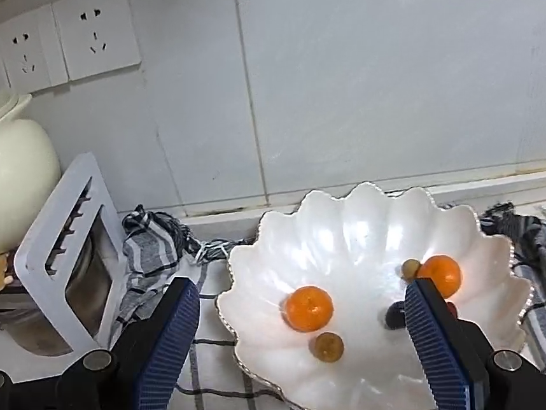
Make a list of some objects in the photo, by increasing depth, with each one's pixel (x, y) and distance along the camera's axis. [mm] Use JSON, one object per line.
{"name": "dark blueberry", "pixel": [394, 319], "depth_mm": 350}
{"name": "checkered cloth", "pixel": [156, 243], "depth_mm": 429}

